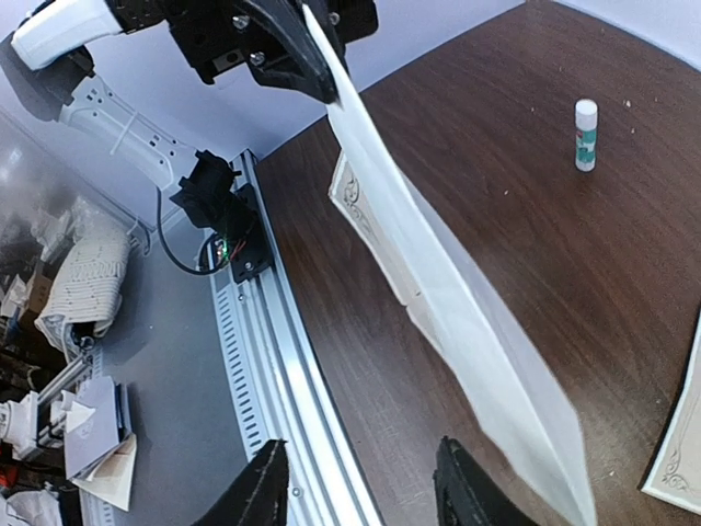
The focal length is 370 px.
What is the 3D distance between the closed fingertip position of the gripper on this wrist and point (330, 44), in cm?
12.5

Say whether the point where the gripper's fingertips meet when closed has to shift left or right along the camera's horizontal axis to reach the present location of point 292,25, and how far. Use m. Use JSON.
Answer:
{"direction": "left", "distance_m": 0.023}

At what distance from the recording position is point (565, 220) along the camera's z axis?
357 millimetres

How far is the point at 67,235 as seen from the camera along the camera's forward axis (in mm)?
1002

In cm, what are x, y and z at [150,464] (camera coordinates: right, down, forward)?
(-30.4, 30.1, 43.6)

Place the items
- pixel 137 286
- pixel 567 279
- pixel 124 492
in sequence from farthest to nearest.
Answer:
1. pixel 137 286
2. pixel 124 492
3. pixel 567 279

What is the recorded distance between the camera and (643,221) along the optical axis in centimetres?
31.2

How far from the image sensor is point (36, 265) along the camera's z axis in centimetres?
260.5

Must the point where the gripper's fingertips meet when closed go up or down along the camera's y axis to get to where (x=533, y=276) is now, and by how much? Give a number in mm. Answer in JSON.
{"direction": "up", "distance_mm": 38}

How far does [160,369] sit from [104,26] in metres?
0.485

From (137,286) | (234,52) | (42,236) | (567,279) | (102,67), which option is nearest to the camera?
(234,52)

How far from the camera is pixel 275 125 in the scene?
0.677m

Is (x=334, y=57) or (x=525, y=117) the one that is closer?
(x=334, y=57)

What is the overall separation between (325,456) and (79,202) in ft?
3.251

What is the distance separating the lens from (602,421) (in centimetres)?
25.3

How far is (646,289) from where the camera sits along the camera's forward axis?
284 millimetres

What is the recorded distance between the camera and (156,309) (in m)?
0.593

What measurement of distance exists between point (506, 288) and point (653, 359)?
6.57 inches

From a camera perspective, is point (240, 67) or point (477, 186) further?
point (240, 67)

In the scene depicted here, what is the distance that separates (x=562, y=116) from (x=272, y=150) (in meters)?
0.536

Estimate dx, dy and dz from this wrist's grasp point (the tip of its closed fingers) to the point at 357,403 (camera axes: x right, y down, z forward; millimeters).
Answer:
(0, 93, 272)

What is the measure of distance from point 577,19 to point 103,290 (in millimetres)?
1036

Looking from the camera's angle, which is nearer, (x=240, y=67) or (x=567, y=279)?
(x=567, y=279)

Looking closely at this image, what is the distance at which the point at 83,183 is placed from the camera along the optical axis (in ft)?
1.908

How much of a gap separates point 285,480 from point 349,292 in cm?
34.9

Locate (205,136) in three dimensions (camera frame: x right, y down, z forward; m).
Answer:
(-0.283, -0.234, 0.636)

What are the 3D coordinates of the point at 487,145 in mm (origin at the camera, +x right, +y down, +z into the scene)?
(173, -151, 451)
